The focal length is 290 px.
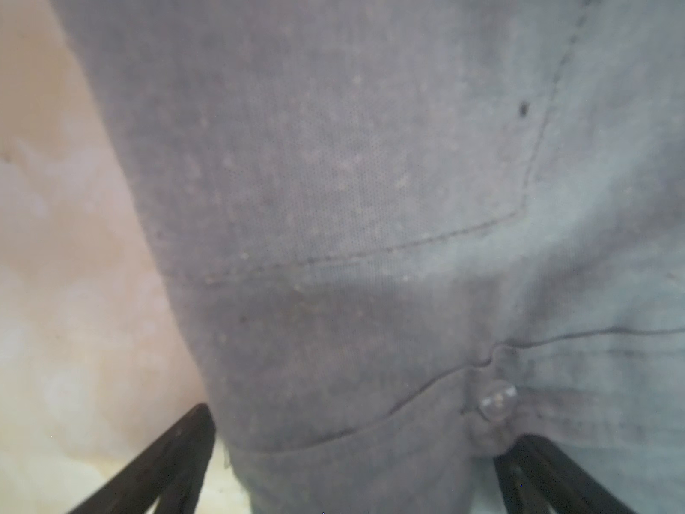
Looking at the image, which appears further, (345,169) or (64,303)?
(64,303)

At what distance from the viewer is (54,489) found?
101 mm

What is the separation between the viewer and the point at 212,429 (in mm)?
96

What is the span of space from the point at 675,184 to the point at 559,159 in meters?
0.028

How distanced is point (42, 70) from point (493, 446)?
15.8cm

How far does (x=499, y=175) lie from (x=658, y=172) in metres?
0.037

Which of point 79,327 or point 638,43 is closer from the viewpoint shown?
point 638,43

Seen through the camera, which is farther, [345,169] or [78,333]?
[78,333]

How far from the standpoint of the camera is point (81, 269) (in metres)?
0.088

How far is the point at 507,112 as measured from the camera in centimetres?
6.6

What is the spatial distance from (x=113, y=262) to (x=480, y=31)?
113mm

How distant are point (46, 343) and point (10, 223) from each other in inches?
1.39

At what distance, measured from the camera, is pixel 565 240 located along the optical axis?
0.241 ft

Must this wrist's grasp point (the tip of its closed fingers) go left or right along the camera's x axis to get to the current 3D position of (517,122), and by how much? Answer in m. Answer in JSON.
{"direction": "right", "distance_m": 0.040}

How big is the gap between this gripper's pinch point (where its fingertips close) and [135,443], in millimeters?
71

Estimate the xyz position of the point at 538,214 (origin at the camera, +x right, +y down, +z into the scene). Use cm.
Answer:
(5.0, -1.0, 7.2)

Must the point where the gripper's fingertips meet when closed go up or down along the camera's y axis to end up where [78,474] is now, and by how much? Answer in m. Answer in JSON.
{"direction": "down", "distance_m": 0.019}

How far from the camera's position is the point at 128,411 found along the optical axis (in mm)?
96

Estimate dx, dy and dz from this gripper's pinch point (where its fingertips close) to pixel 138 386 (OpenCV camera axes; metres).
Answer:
(-0.067, -0.012, 0.001)

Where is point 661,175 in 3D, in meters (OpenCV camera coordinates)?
(0.076, -0.018, 0.067)

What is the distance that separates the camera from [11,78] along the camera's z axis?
7.9 cm

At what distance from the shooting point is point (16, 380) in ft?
0.308

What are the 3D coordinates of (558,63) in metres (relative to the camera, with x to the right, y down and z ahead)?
(0.048, -0.040, 0.063)

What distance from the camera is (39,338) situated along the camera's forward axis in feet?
0.300
